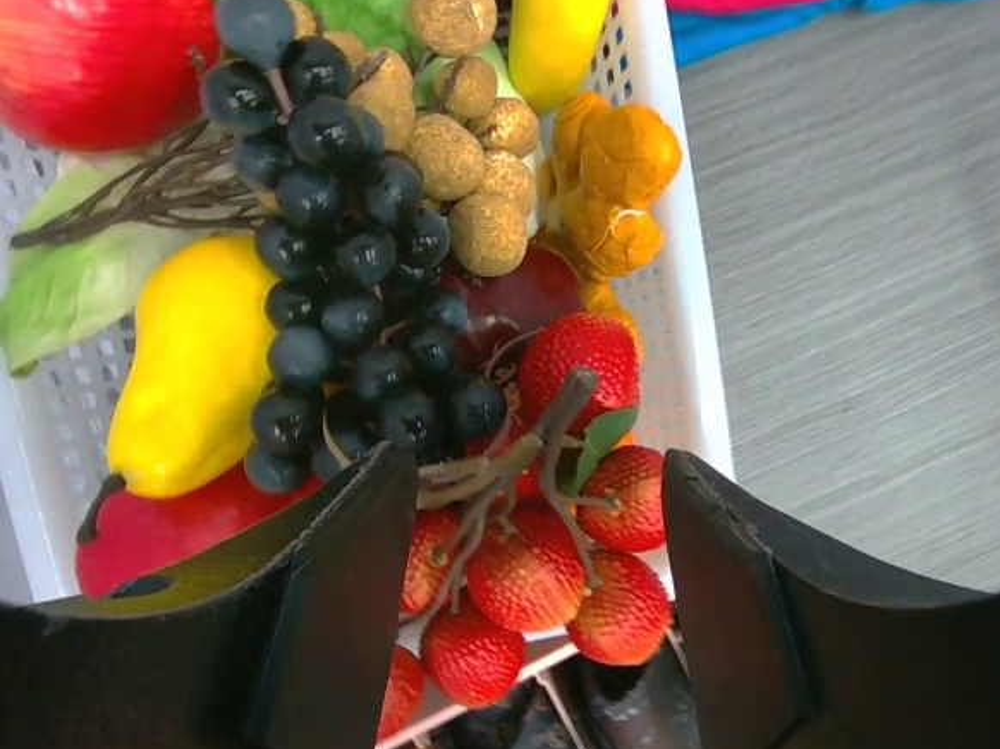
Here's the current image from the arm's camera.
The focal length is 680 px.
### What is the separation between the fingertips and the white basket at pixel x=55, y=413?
21.0 cm

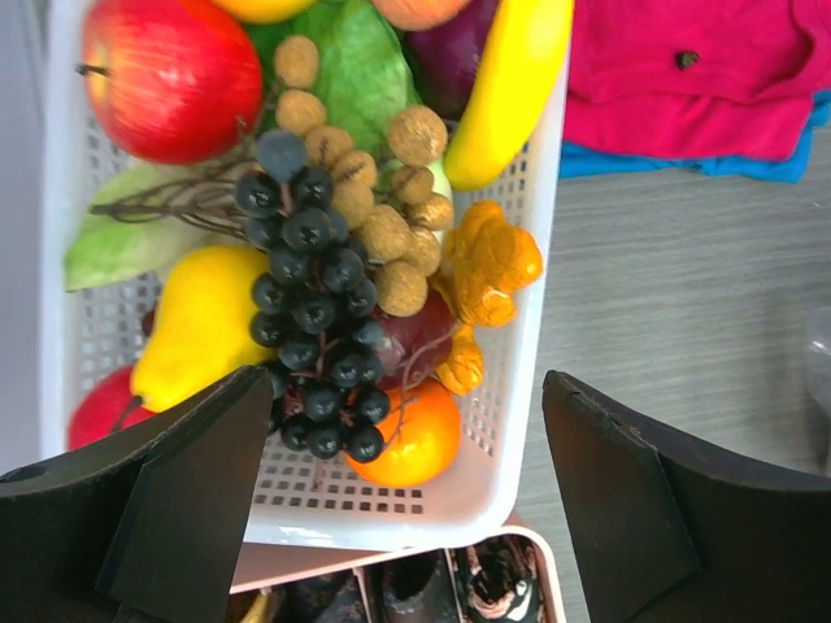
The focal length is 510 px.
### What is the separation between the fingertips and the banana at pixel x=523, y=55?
16.4 cm

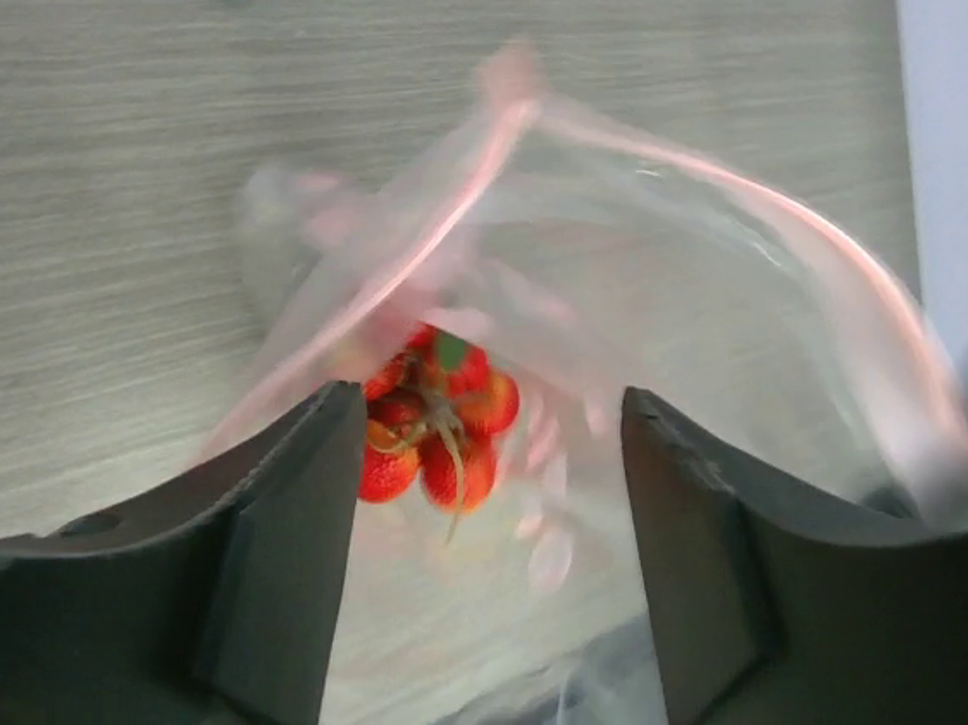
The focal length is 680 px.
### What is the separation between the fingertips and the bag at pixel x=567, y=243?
32.8 cm

